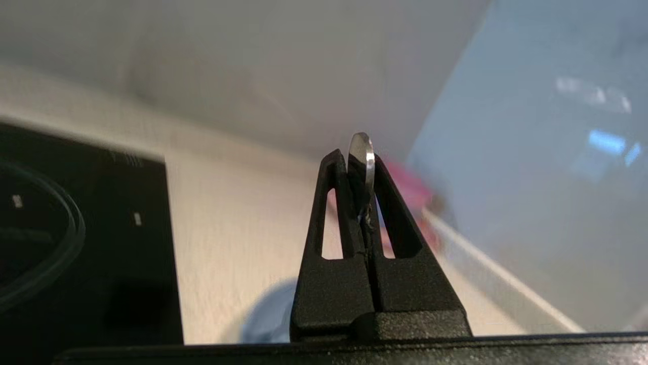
Give me the range from the camera to pixel 341,136. Tell me briefly.
65.8 cm.
